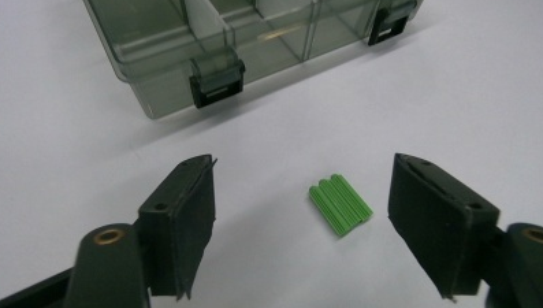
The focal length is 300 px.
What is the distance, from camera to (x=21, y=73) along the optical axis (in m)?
0.17

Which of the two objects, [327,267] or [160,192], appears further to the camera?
[327,267]

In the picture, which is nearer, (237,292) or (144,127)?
(237,292)

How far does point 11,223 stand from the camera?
125 mm

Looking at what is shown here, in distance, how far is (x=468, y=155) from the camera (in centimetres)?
15.8

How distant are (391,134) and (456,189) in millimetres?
93

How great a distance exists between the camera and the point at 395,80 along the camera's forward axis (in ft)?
0.60

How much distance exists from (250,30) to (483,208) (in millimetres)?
116

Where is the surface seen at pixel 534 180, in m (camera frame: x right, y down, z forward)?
(0.136, 0.013, 0.152)

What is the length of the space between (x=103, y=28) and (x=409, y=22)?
19.6 cm

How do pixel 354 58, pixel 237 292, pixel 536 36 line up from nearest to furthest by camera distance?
pixel 237 292
pixel 354 58
pixel 536 36

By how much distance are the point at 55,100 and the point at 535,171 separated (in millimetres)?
259

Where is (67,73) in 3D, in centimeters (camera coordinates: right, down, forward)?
(-11.7, -4.7, 16.9)

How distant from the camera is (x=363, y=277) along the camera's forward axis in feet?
0.41

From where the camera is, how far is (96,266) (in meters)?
0.06

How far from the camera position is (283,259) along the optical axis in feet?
0.41

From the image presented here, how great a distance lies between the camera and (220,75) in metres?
0.14

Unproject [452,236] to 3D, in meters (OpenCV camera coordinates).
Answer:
(0.042, 0.019, 0.068)

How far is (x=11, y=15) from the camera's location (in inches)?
7.46

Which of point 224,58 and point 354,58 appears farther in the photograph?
point 354,58

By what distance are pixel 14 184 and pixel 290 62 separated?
151 mm

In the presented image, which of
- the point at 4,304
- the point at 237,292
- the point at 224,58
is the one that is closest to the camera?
the point at 4,304

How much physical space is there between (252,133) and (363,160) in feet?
0.19
